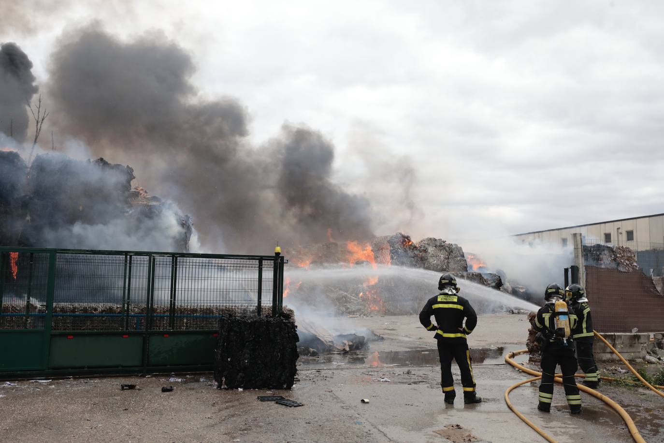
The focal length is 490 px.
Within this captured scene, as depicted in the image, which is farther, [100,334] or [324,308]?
[324,308]

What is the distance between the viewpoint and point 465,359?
641cm

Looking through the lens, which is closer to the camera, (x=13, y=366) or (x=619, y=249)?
(x=13, y=366)

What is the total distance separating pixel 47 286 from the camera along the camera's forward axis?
25.2 ft

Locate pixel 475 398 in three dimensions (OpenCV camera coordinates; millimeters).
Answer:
(1890, 2330, 6418)

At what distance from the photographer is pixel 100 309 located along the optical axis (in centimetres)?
828

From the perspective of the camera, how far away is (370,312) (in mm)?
25625

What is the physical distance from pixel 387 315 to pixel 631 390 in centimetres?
1835

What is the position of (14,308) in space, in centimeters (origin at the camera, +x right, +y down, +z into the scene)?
(-511, 140, 782)

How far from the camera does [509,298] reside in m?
28.2

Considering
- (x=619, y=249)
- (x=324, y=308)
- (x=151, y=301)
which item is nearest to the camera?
(x=151, y=301)

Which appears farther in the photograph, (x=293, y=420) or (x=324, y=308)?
(x=324, y=308)

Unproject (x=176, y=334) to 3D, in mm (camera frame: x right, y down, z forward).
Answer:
(-2558, 1860, 7984)

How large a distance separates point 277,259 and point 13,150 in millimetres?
27802

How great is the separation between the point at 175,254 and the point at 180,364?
71.6 inches

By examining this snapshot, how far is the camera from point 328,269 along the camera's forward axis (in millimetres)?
33219

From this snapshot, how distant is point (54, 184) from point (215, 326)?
24.5m

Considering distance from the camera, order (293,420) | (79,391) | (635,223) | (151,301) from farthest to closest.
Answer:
(635,223)
(151,301)
(79,391)
(293,420)

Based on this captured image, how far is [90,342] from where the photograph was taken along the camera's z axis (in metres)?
7.68

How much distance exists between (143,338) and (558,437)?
20.1ft

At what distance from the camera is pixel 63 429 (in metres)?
4.98

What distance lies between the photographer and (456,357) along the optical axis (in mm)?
6438

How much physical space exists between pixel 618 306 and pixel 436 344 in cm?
438
